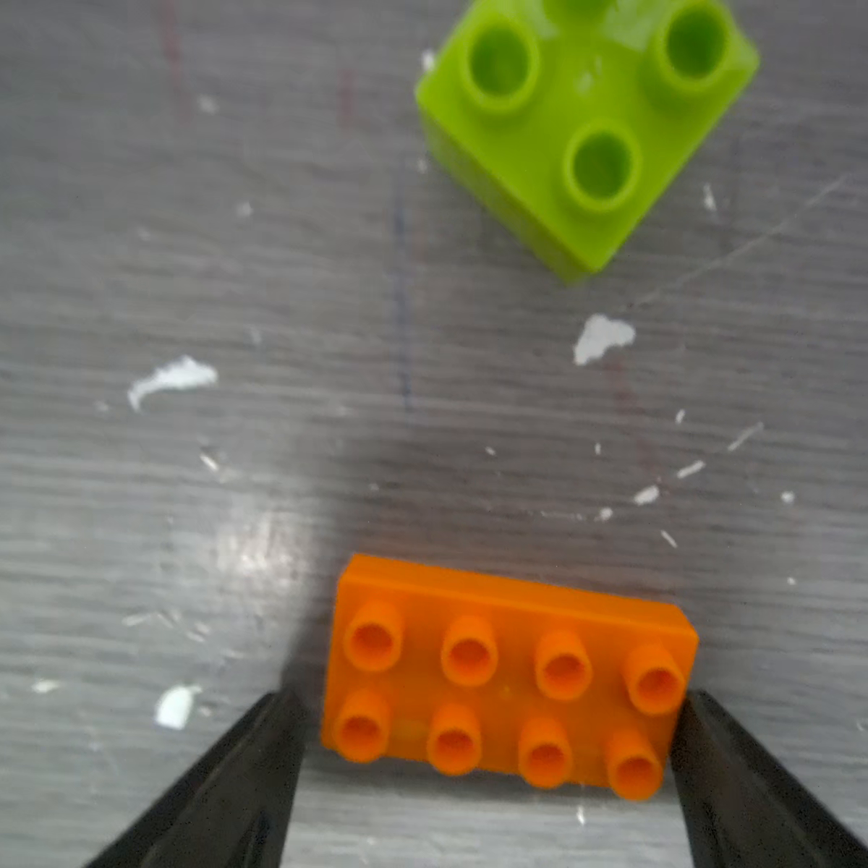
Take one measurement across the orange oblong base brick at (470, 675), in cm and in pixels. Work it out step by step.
Physical size ≈ 5.8 cm
Endpoints: (330, 653), (678, 709)
Size in pixels = sqrt((678 - 330)^2 + (709 - 653)^2) = 352 px
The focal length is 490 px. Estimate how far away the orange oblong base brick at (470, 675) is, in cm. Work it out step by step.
Depth = focal length * physical size / size in pixels = 490 * 5.8 / 352 = 8.1 cm
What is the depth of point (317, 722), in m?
0.095
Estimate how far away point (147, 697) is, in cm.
9.4
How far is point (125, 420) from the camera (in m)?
0.084
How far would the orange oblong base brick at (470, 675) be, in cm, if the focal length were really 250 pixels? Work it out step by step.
Depth = focal length * physical size / size in pixels = 250 * 5.8 / 352 = 4.1 cm
